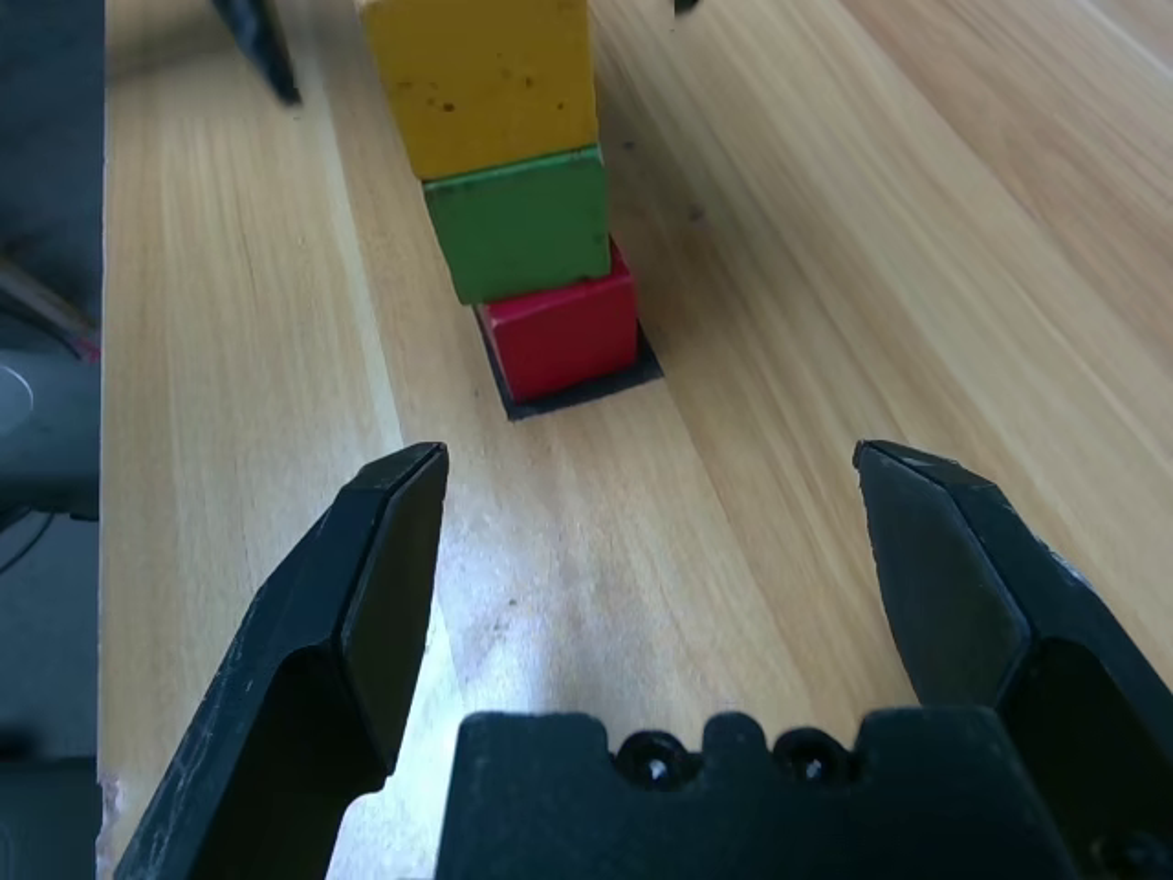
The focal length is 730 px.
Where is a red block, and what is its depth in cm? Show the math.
Location: (563, 330)
Opposite edges: (497, 357), (635, 297)
Span in the image = √((635 − 497)² + (357 − 297)²) = 150 px
Actual span ≈ 4.0 cm
Distance from the camera = focal length × actual span ÷ span in the image = 730 × 4.0 ÷ 150 = 19.5 cm
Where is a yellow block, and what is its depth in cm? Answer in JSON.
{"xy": [481, 83], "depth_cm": 13.6}
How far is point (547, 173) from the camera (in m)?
0.15
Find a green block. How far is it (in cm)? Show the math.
Location: (530, 219)
Opposite edges: (439, 246), (608, 209)
Span in the image = √((608 − 439)² + (246 − 209)²) = 173 px
Actual span ≈ 4.0 cm
Distance from the camera = focal length × actual span ÷ span in the image = 730 × 4.0 ÷ 173 = 16.9 cm
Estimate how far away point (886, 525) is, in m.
0.11
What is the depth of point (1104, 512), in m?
0.19
